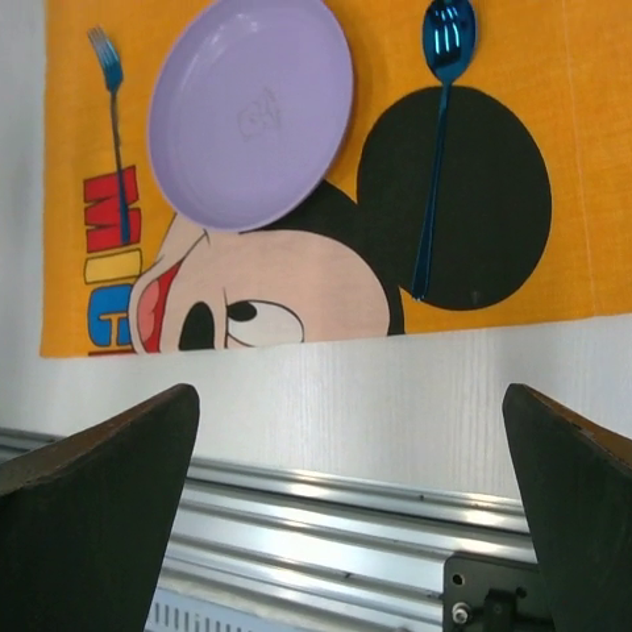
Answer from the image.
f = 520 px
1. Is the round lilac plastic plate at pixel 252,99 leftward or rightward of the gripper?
The round lilac plastic plate at pixel 252,99? left.
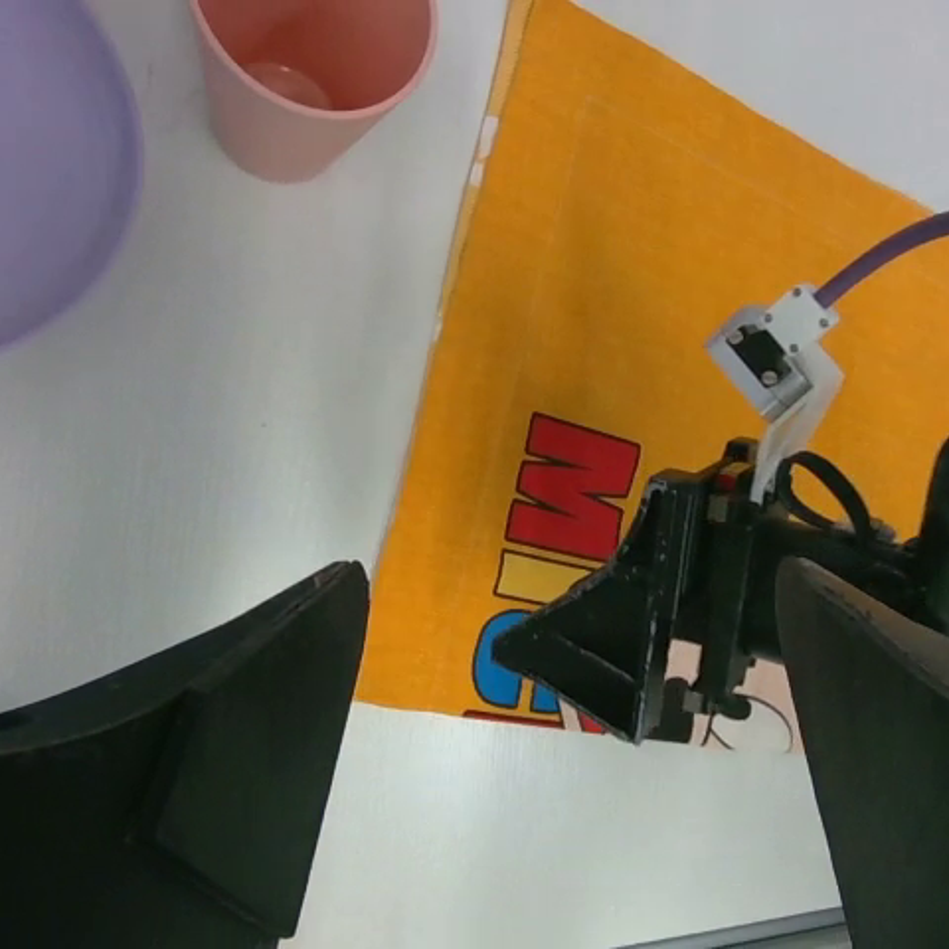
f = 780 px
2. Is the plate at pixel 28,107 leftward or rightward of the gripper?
The plate at pixel 28,107? left.
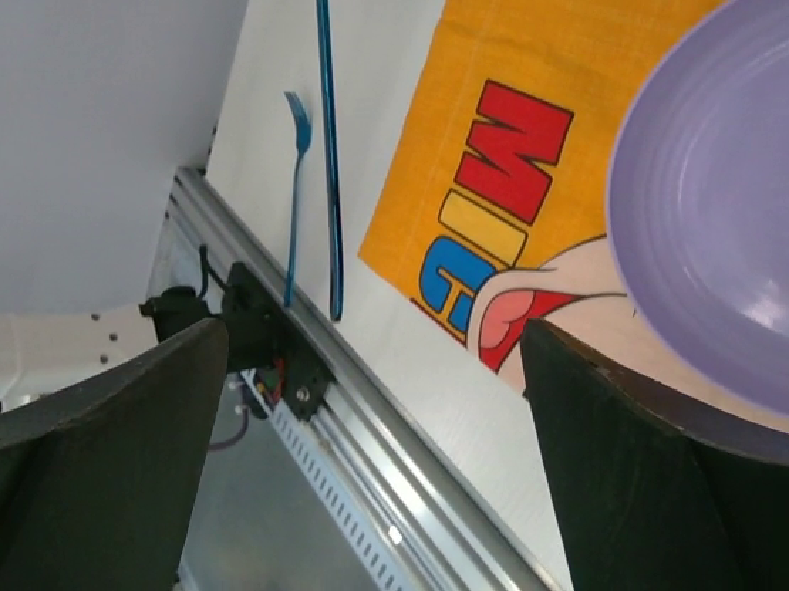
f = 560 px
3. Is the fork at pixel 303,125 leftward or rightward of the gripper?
The fork at pixel 303,125? left.
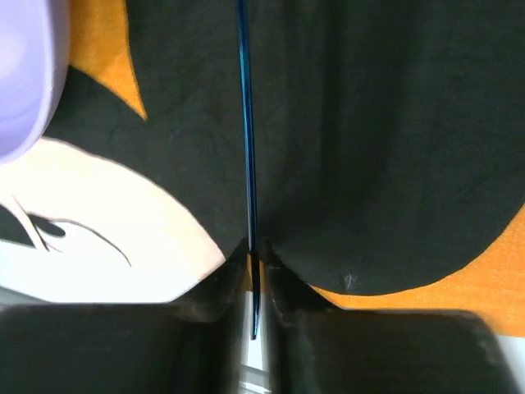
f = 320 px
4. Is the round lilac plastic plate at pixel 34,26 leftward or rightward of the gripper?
The round lilac plastic plate at pixel 34,26? left.
